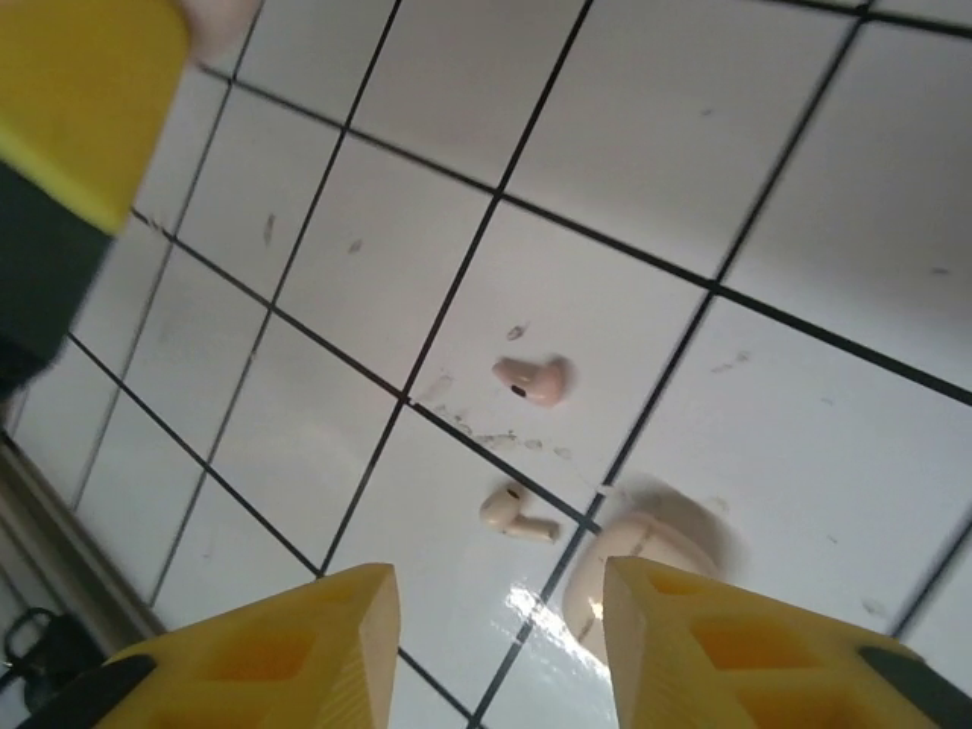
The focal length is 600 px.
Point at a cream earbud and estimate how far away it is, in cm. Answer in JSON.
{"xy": [501, 515], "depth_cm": 23.9}
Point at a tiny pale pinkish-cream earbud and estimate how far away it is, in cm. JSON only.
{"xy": [541, 386], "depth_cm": 23.5}
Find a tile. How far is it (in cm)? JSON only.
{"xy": [676, 102], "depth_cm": 22.5}
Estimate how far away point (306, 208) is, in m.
0.312
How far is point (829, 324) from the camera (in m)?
0.197
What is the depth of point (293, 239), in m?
0.315
